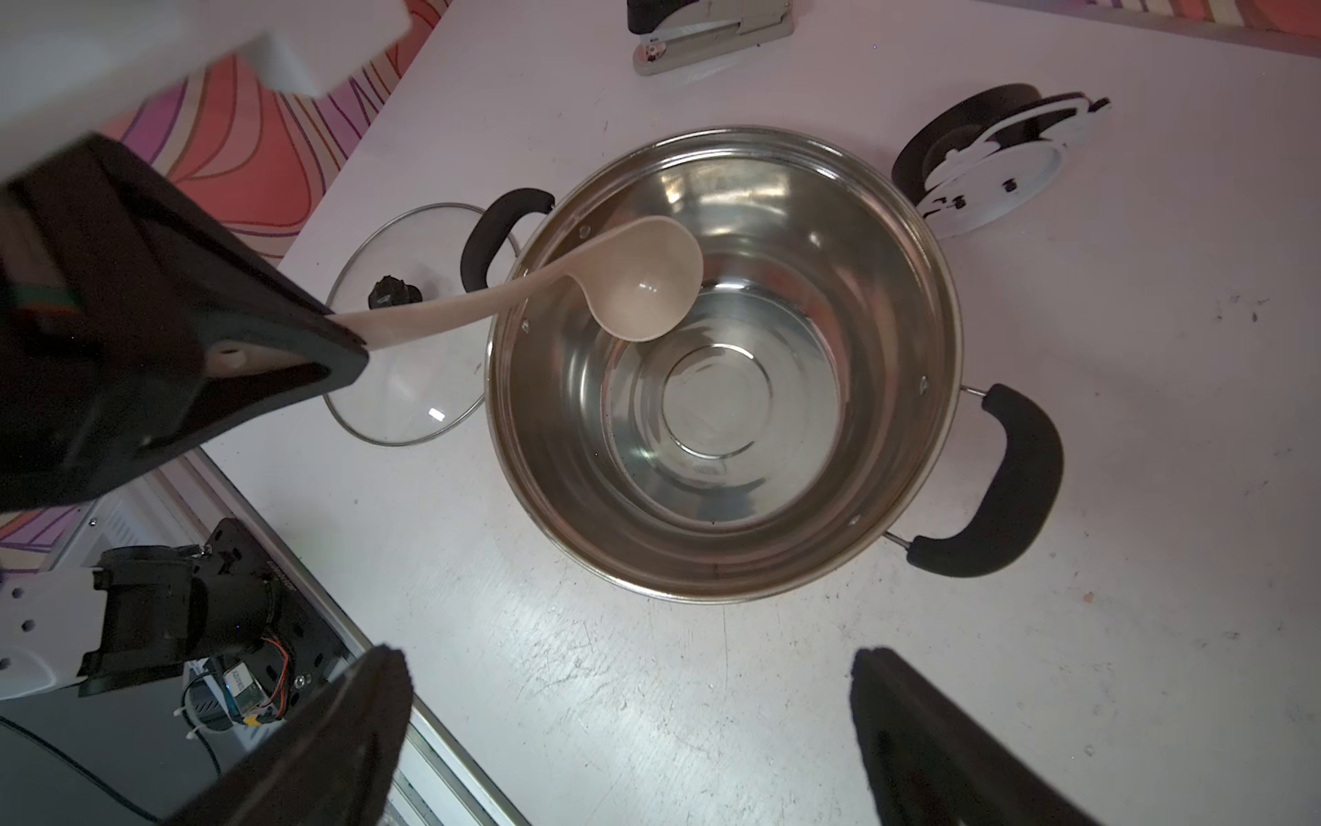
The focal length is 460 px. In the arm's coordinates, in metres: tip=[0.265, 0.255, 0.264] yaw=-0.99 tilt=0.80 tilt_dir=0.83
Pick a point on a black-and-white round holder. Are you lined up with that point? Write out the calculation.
Black-and-white round holder: at (1002, 163)
Where the gripper would land if it went straight down: (728, 601)
Gap right in the picture ~ 0.183 m
Gap up in the picture ~ 0.239 m
Picture right, in the arm's axes = (cos(yaw), sin(yaw)) = (cos(-0.99), sin(-0.99)) = (0.549, -0.836)
Picture up, in the arm's axes = (-sin(yaw), cos(yaw)) = (0.836, 0.549)
Move = gap right * picture right + gap up * picture up = 0.183 * (0.549, -0.836) + 0.239 * (0.836, 0.549) = (0.300, -0.022) m
New position = tip + move = (0.265, 0.255) + (0.300, -0.022) = (0.565, 0.233) m
Distance to move = sqrt(0.300**2 + (-0.022)**2) = 0.301 m
Lined up (within 0.02 m)? 0.301 >= 0.02, so no
